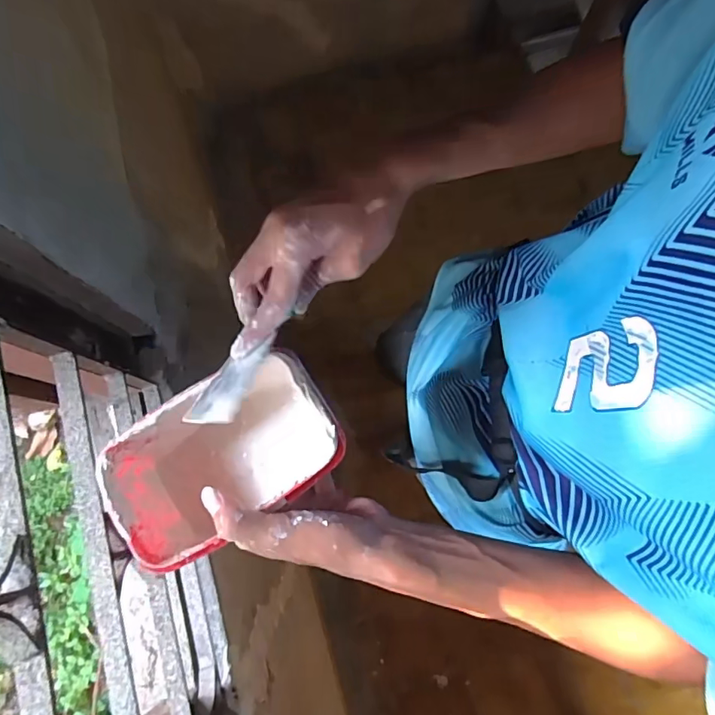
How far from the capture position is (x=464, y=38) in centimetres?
174.4

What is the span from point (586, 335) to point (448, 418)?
19.6 cm

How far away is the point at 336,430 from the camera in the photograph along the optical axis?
342 mm

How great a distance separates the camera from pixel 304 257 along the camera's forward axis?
329 millimetres

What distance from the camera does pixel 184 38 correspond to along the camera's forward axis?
54.27 inches

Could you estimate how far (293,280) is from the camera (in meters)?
0.333

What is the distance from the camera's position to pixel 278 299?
1.100 feet

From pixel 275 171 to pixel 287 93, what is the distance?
0.855 ft

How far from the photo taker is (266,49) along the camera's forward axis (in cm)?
161.9

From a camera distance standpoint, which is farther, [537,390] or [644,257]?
[537,390]

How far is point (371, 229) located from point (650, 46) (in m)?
0.222

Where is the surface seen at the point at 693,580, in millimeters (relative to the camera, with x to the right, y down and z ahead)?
(178, 119, 267)

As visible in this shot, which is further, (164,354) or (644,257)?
(164,354)

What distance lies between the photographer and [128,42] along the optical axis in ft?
4.257

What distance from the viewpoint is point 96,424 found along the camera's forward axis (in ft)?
2.058

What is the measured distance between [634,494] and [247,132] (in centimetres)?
173.8

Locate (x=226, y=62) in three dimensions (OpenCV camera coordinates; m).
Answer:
(-0.394, -0.891, 1.515)

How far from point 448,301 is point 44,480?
150.5 cm

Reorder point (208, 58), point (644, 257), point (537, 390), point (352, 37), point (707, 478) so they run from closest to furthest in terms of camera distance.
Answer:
point (707, 478) < point (644, 257) < point (537, 390) < point (208, 58) < point (352, 37)

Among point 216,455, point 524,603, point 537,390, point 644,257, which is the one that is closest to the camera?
point 644,257

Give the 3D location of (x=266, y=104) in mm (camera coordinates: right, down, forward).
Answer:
(-305, -845, 1677)

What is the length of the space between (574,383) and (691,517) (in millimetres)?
124

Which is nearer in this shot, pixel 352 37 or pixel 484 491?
pixel 484 491
